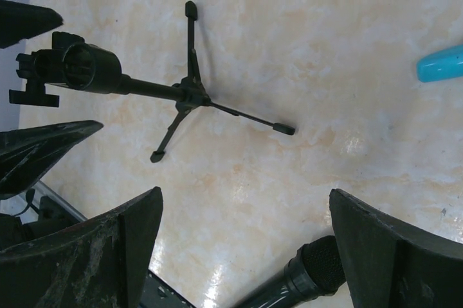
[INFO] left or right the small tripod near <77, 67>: left
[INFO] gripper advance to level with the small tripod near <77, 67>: 6.4 centimetres
